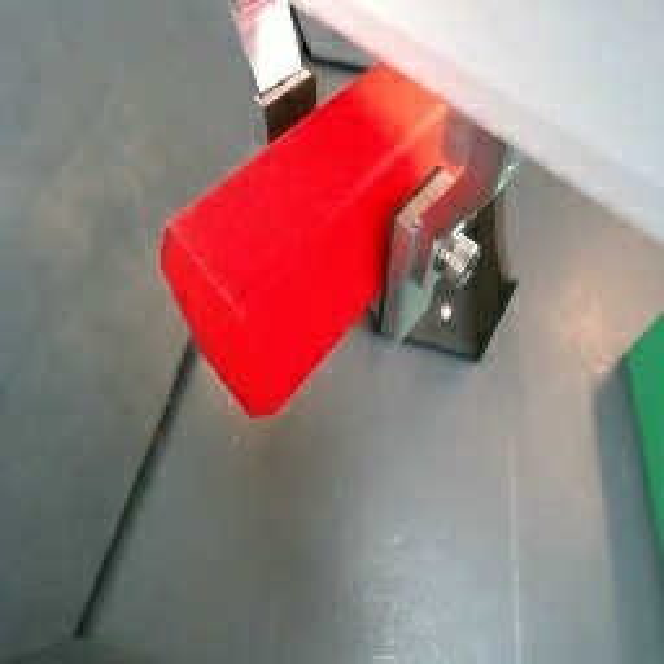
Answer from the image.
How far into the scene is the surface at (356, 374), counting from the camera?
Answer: 314 mm
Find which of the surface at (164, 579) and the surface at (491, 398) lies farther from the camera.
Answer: the surface at (491, 398)
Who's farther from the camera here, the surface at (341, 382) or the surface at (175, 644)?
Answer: the surface at (341, 382)
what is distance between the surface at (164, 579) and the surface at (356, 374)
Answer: 166 mm
